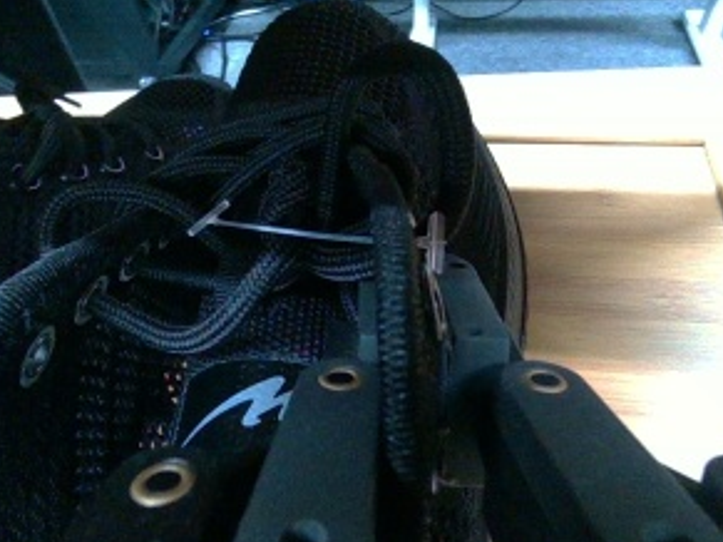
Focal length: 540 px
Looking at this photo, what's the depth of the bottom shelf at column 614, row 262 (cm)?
22.8 cm
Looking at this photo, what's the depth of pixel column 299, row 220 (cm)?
12.2 cm
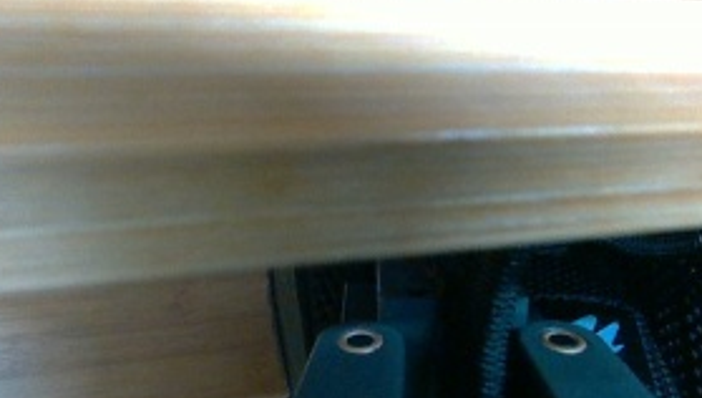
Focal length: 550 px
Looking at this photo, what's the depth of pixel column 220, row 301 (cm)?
24.4 cm
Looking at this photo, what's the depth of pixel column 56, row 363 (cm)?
21.4 cm
